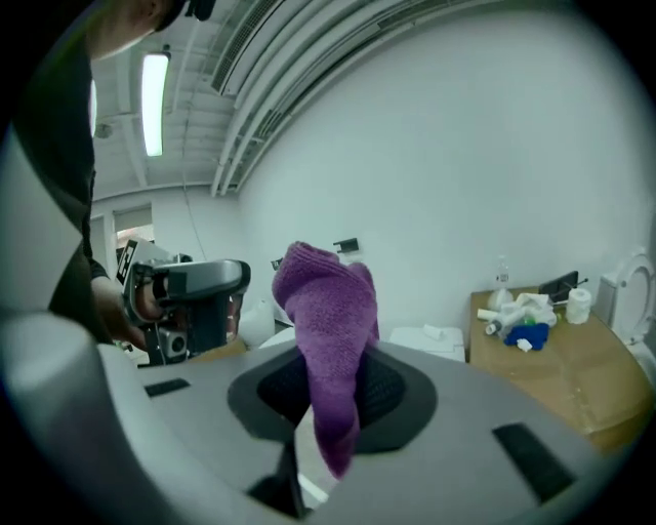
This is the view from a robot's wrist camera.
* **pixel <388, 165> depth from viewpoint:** 87 cm
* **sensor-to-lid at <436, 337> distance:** 65 cm
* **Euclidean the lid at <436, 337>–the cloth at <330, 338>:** 86 cm
